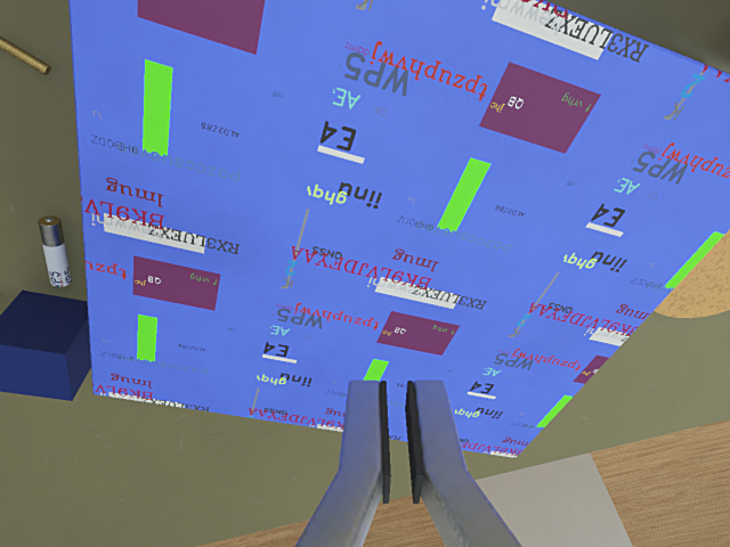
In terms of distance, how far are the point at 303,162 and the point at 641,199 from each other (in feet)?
0.431

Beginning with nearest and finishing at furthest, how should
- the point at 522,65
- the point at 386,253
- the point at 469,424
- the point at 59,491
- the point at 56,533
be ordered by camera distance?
the point at 522,65 → the point at 386,253 → the point at 469,424 → the point at 59,491 → the point at 56,533

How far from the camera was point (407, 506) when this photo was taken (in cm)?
228.3

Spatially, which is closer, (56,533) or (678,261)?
(678,261)

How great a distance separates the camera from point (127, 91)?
14.8 centimetres

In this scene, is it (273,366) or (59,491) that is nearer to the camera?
(273,366)

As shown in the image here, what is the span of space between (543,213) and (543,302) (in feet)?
0.160

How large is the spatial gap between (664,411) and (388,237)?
0.346 m

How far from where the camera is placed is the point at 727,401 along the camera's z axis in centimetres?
38.5

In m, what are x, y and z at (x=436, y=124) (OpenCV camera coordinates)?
(0.025, -0.051, 0.158)

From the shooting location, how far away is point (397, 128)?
15.8 centimetres

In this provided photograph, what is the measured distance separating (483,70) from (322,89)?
0.172 feet

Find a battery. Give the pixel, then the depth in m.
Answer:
[55, 250], 0.257 m

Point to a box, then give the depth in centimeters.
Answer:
(383,202), 17.6 centimeters

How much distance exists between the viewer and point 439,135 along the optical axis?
0.526 feet

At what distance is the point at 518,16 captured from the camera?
0.139 metres

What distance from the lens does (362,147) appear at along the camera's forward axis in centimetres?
16.2

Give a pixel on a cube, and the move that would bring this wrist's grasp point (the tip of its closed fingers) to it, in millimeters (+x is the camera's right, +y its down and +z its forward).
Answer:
[45, 345], offset (-191, 4, 119)

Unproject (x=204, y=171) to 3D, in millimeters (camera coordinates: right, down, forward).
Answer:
(-58, -37, 166)

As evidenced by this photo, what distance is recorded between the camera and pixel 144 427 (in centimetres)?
37.9
